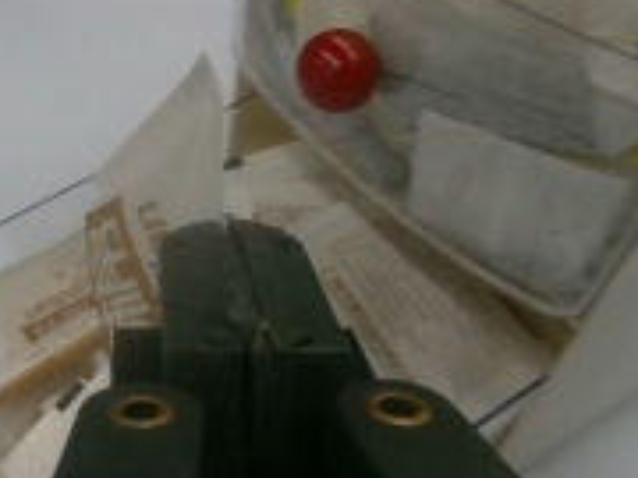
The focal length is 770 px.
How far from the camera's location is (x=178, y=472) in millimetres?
62

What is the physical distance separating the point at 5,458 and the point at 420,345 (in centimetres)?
11.3

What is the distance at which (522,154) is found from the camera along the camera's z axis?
15.4cm

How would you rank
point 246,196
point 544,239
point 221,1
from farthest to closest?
point 221,1 → point 246,196 → point 544,239

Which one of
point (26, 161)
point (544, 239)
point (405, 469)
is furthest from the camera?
point (26, 161)

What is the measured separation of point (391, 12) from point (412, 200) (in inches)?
1.61

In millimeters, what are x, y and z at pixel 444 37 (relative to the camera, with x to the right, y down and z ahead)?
(22, -38, 152)

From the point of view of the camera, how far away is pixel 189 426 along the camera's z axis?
6.8cm

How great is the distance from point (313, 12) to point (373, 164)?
3.7cm

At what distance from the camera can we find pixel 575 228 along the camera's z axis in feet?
0.51

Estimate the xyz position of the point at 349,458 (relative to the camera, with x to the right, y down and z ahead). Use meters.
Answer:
(0.002, 0.019, 0.070)

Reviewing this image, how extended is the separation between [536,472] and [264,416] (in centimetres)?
20.8

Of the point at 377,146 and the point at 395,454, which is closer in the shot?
the point at 395,454

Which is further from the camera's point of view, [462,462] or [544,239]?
[544,239]

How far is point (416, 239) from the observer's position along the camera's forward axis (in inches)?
8.25

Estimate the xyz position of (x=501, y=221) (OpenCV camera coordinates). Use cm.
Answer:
(3.5, -0.4, 16.4)

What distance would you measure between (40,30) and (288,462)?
37.7cm

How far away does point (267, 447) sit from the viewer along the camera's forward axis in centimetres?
7.9

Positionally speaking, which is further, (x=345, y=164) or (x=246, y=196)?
(x=246, y=196)

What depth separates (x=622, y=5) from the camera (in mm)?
133

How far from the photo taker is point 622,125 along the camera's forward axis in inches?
5.57

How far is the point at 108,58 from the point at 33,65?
0.128ft

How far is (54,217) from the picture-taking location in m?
0.21
